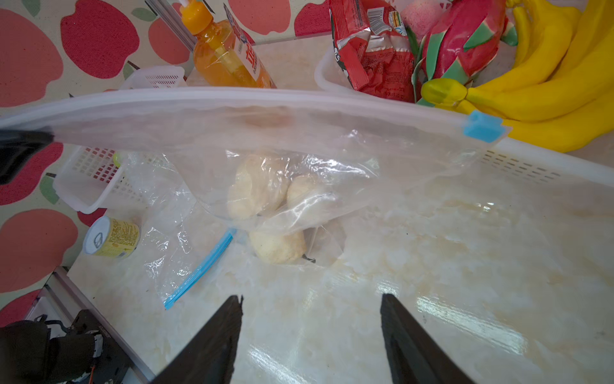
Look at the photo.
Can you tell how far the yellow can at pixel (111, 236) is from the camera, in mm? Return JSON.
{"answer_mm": 438}

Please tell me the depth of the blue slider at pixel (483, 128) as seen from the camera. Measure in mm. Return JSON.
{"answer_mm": 98}

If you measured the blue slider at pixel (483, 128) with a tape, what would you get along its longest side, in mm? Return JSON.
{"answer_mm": 20}

